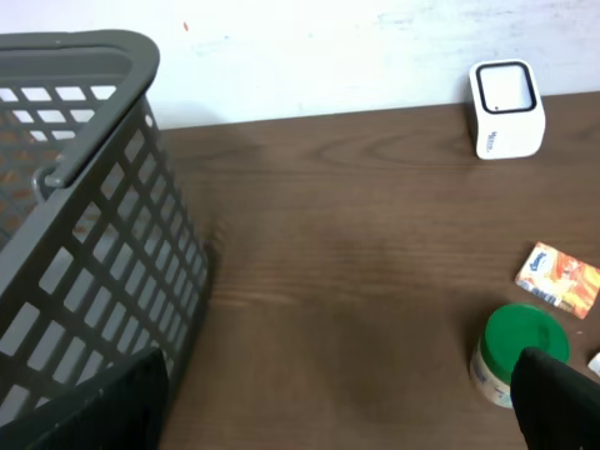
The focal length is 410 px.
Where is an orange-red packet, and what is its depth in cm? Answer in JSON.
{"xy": [556, 276], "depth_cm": 41.6}
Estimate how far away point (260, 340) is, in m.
0.440
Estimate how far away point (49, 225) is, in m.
0.203
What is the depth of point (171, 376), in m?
0.386
